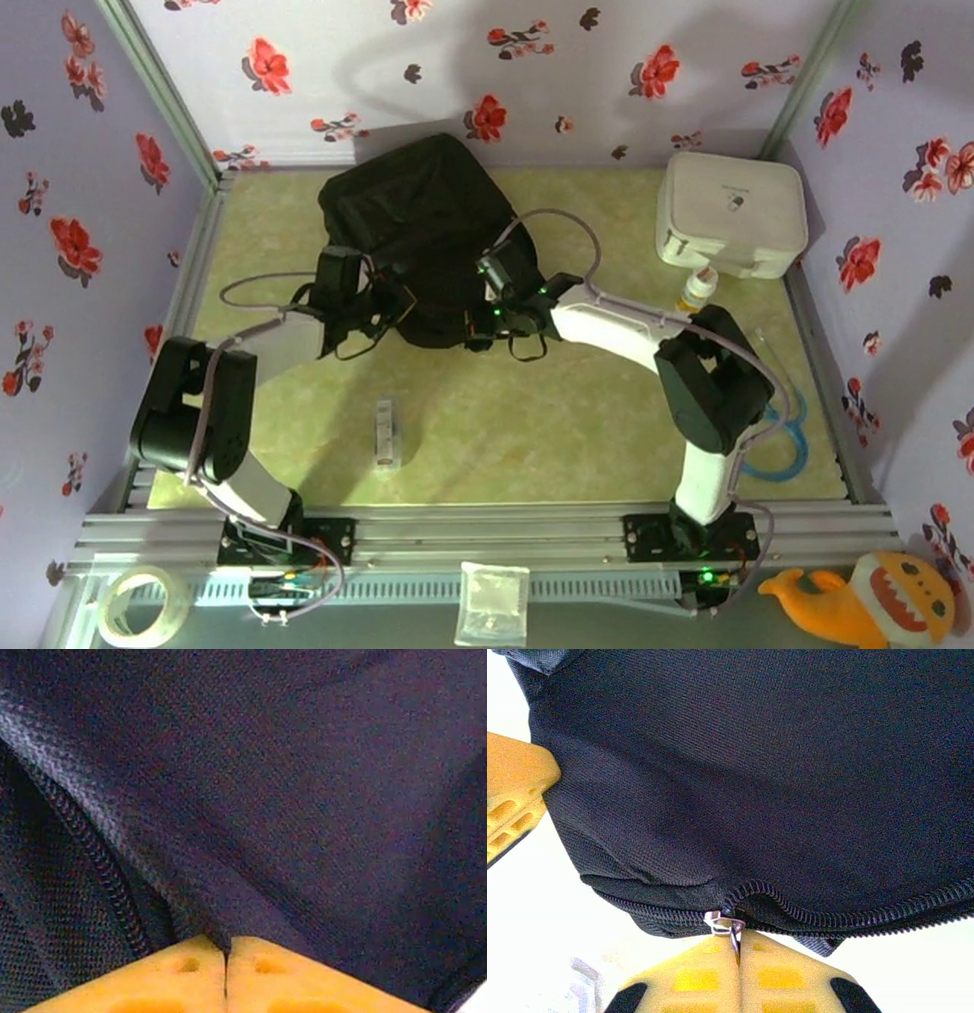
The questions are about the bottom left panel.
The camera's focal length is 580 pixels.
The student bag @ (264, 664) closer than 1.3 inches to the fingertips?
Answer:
no
